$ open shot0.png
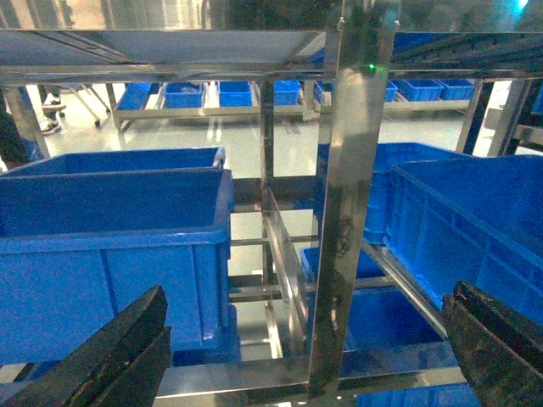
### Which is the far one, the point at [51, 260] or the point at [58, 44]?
the point at [51, 260]

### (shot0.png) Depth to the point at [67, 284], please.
~39.3 centimetres

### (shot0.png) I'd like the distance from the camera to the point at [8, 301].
~39.7 centimetres

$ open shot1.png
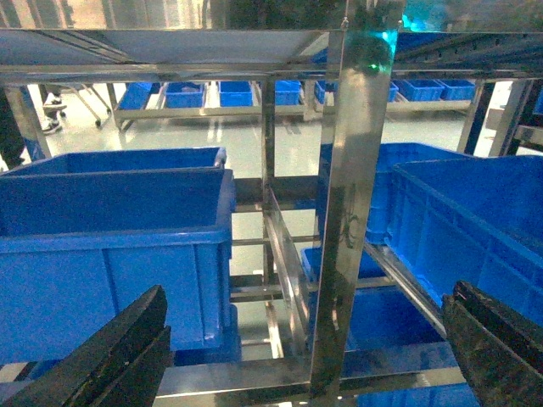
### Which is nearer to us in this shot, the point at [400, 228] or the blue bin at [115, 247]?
the blue bin at [115, 247]

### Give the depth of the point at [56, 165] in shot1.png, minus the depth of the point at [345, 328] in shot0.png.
51.2 centimetres

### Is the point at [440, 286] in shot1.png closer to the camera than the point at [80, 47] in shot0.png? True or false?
false

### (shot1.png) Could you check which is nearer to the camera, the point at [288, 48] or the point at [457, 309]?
the point at [457, 309]

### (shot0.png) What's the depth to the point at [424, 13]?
~22.1 centimetres

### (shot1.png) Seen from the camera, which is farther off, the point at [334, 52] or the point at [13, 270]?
the point at [13, 270]

